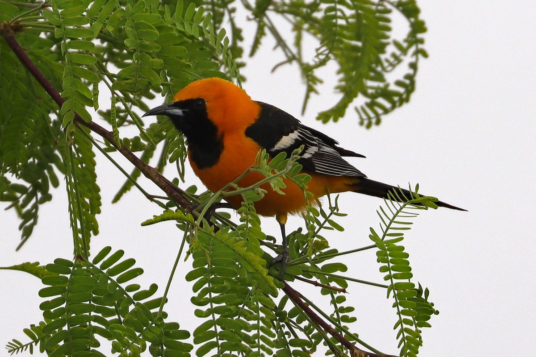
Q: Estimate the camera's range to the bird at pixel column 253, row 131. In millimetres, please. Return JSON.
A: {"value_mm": 531}
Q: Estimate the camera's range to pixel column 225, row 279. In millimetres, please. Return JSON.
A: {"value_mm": 361}
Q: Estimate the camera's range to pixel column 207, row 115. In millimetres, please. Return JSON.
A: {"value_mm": 527}
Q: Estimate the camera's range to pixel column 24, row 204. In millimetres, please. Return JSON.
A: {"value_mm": 493}
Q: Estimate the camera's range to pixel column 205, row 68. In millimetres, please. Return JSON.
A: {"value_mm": 448}
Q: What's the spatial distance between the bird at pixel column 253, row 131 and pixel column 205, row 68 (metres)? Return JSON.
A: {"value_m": 0.089}
